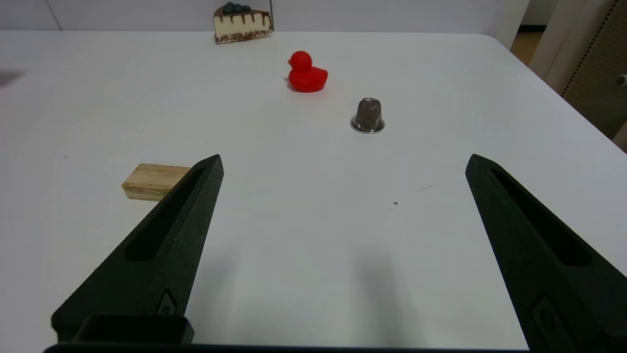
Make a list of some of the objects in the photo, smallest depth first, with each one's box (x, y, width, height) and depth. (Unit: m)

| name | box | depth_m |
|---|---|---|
| wooden block | [122, 163, 69, 38] | 0.258 |
| silver coffee capsule | [350, 98, 35, 36] | 0.329 |
| red rubber duck | [288, 51, 40, 41] | 0.393 |
| cake slice | [214, 2, 59, 42] | 0.523 |

